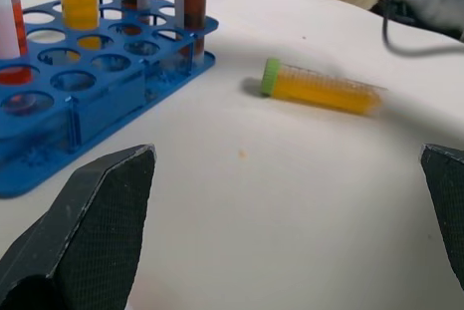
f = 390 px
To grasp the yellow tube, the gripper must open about 1.1 in.
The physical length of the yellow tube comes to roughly 4.3 in.
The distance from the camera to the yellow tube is 14.1 in.
